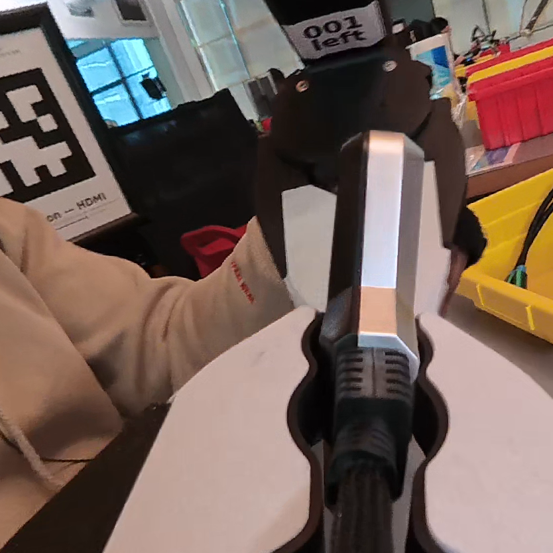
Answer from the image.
When point (390,144) and point (60,203) are compared by distance to the camera, the closer is point (390,144).
Relative to the camera, point (461,209) sits at a depth of 21.5 cm.
In this image, point (326,440) is behind point (510,430) by roughly 2.9 cm.
